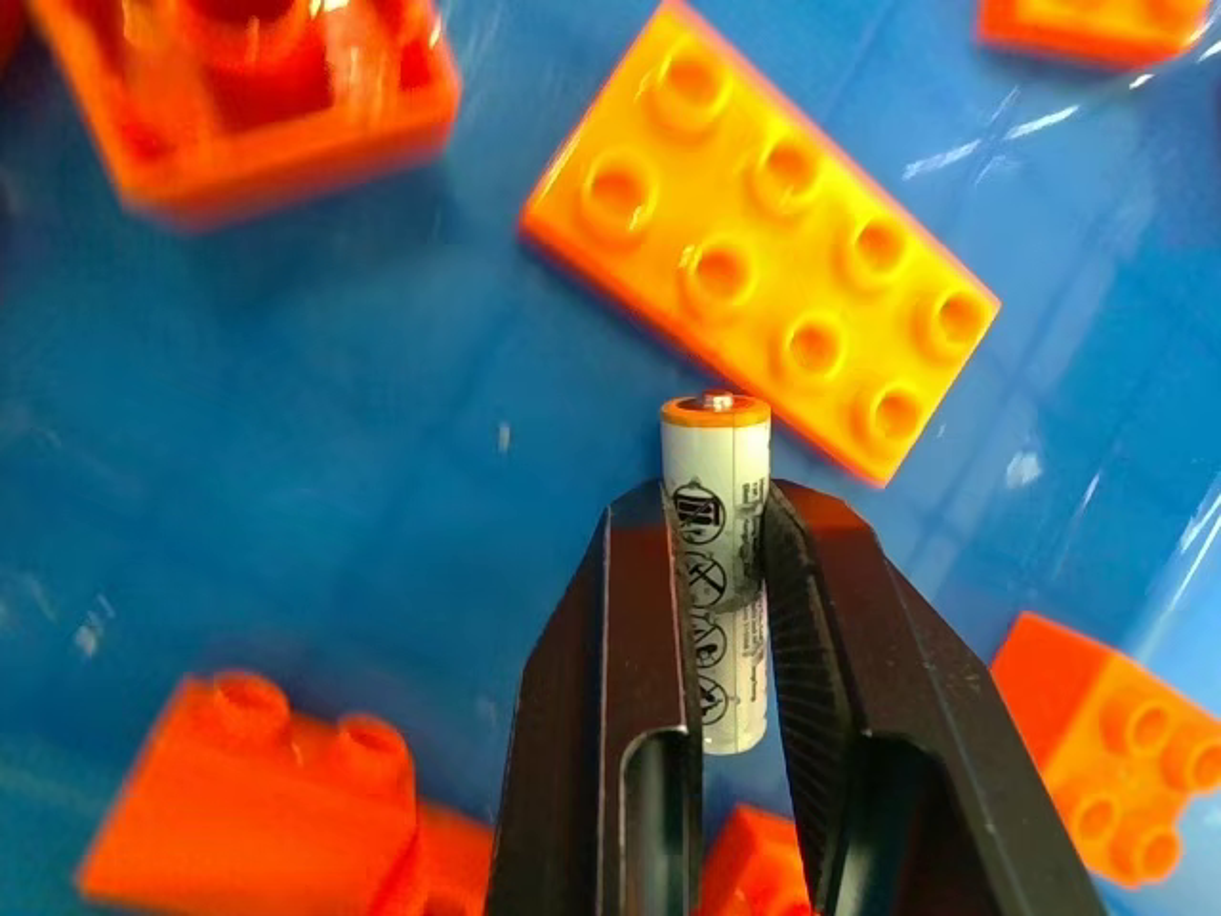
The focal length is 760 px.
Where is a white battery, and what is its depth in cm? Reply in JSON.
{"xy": [714, 478], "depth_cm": 9.1}
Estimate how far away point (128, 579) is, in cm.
8.9
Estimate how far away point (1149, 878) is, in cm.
11.8
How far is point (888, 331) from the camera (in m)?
0.104
